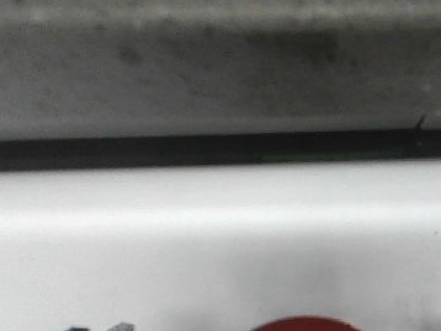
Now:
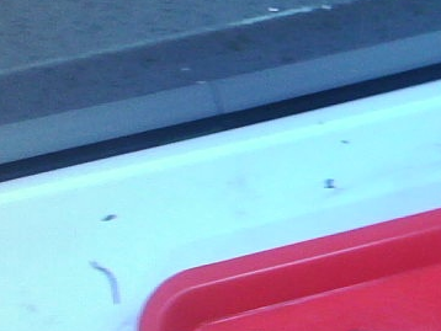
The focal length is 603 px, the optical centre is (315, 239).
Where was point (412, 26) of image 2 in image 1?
out of view
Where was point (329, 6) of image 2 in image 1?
out of view
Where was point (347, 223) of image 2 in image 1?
out of view
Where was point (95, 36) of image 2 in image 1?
out of view
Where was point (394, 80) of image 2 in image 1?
out of view
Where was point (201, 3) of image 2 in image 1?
out of view
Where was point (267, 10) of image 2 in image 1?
out of view
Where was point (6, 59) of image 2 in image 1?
out of view
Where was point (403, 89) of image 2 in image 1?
out of view
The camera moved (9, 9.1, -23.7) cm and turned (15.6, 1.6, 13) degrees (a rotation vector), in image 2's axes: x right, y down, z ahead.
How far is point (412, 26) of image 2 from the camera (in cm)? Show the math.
Match in image 1: out of view, so can't triangulate
Estimated depth ≈ 38.8 cm
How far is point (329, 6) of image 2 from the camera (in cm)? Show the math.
Match in image 1: out of view, so can't triangulate
Estimated depth ≈ 35.3 cm
